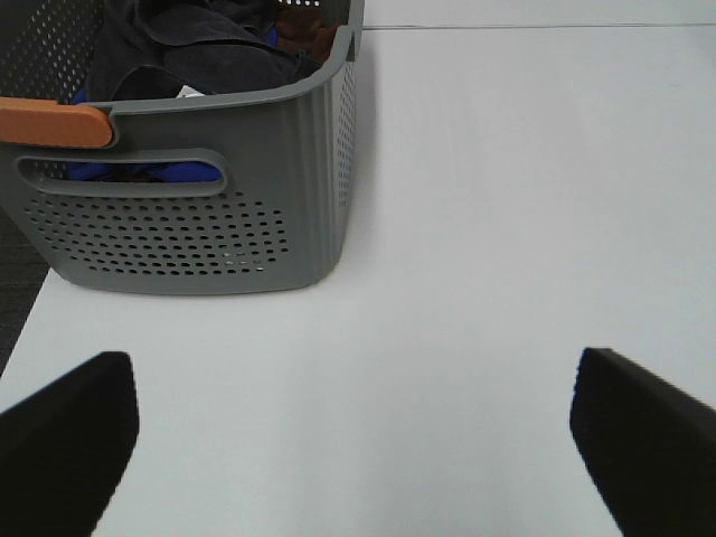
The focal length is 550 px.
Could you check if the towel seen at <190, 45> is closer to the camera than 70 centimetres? Yep.
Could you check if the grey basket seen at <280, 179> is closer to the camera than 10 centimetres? Nope.
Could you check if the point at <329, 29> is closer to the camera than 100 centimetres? Yep.
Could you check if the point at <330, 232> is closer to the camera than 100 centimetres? Yep.
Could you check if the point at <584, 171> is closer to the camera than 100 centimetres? Yep.
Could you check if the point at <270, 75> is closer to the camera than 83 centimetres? Yep.
